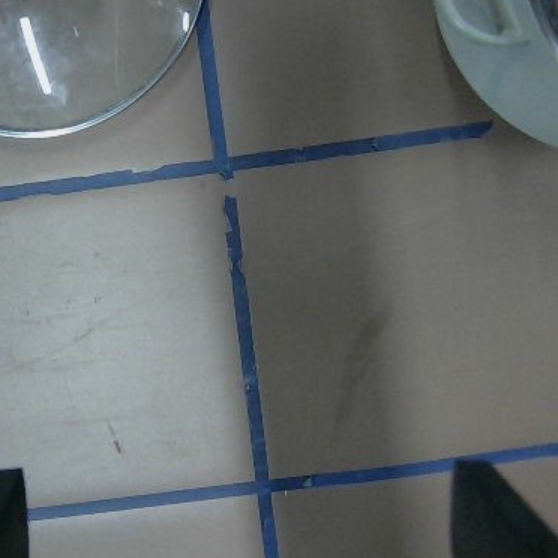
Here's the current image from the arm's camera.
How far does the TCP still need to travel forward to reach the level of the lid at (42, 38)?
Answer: 12.6 in.
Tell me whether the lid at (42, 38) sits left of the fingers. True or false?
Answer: True.
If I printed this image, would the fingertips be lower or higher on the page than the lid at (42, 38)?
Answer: Lower.
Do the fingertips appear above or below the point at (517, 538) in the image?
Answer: Above.
